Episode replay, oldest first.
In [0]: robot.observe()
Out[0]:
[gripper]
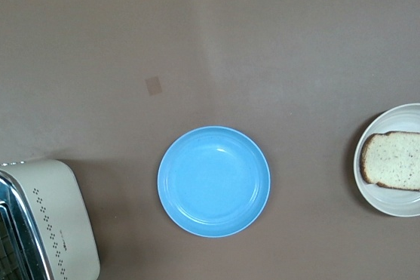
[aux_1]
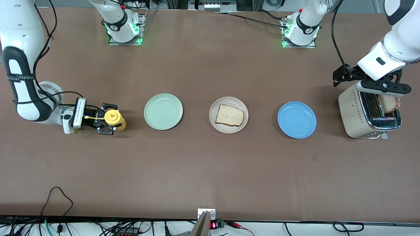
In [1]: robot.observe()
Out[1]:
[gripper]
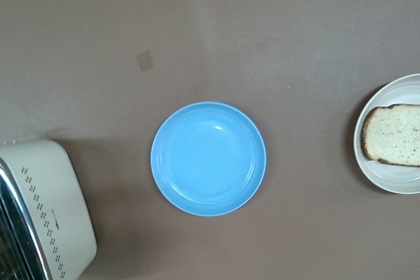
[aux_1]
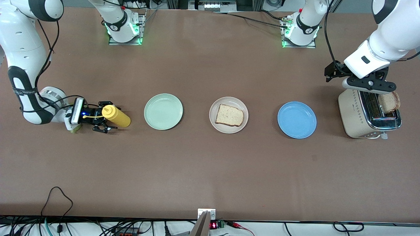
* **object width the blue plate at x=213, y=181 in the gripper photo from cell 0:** 20.1 centimetres
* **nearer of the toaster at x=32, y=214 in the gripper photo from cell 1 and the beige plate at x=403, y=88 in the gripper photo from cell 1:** The toaster
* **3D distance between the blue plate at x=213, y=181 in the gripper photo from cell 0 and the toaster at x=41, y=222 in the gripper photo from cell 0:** 28.6 centimetres
